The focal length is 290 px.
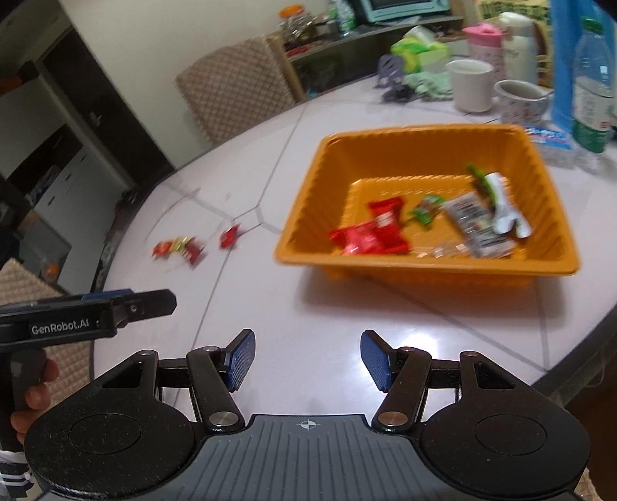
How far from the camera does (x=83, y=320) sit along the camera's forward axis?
12.8 centimetres

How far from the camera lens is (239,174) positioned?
536 mm

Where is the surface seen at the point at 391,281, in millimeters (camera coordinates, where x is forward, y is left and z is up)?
(289, -86, -16)

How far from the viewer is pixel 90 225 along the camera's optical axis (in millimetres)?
2076

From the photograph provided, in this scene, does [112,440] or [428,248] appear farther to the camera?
[428,248]

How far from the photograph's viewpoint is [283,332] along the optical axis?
30.1 cm

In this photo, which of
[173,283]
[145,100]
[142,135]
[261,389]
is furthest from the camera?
[142,135]

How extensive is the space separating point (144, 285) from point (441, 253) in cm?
46.1

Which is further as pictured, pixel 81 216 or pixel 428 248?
pixel 81 216

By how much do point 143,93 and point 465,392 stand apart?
163.6 cm

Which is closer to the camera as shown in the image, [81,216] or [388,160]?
[388,160]

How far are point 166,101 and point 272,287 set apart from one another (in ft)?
4.554

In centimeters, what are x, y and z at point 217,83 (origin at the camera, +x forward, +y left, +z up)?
(101.8, 39.0, 78.7)

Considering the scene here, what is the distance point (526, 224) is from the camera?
23.9 cm

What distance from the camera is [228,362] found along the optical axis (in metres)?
0.093

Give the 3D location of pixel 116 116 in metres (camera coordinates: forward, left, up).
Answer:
(2.222, 2.002, 1.560)

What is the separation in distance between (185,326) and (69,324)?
0.244 metres

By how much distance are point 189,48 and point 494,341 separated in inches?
61.30

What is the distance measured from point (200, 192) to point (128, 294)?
436mm

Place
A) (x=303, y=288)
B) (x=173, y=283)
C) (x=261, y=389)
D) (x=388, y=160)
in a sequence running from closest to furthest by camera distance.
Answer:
(x=261, y=389)
(x=303, y=288)
(x=388, y=160)
(x=173, y=283)

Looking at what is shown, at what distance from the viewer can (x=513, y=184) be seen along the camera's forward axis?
0.916 feet

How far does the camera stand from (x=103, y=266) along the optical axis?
6.655ft

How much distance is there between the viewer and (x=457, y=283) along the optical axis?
0.850ft
